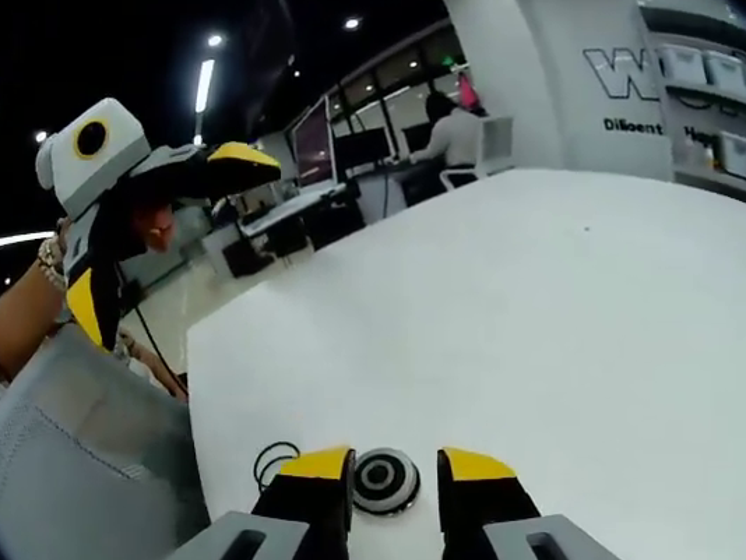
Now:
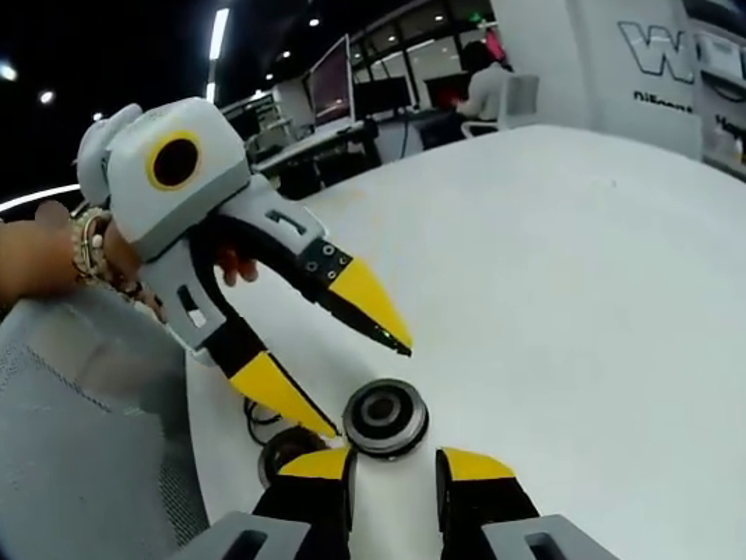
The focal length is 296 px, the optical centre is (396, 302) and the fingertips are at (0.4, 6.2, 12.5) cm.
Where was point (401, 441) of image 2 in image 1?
[397, 500]
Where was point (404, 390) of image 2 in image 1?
[397, 458]
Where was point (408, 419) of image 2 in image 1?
[402, 482]
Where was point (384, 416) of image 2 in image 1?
[381, 481]
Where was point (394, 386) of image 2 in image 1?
[388, 454]
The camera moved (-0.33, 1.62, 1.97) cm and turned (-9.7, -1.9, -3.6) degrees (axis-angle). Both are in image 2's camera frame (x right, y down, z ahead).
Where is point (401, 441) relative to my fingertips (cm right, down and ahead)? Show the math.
Same point in image 1: (397, 500)
Lens distortion: too large to triangulate
Estimated depth ≈ 12.7 cm
Right of the camera ≈ 0.2 cm
Down from the camera ≈ 6.5 cm
From the fingertips = (right, down, depth) - fingertips = (0.2, 6.5, 12.7) - (0.4, 6.2, 12.5) = (-0.2, 0.3, 0.2) cm
Between the fingers? yes
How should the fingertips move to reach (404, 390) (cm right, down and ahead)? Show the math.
Same point in image 1: (397, 458)
Lens distortion: too large to triangulate
Estimated depth ≈ 14.5 cm
Right of the camera = (x - centre x) * depth / focal length = (404 - 396) * 14.5 / 296 = 0.4 cm
Down from the camera = (y - centre y) * depth / focal length = (390 - 302) * 14.5 / 296 = 4.3 cm
From the fingertips = (right, down, depth) - fingertips = (0.4, 4.3, 14.5) - (0.4, 6.2, 12.5) = (0.0, -1.9, 2.0) cm
Between the fingers? no
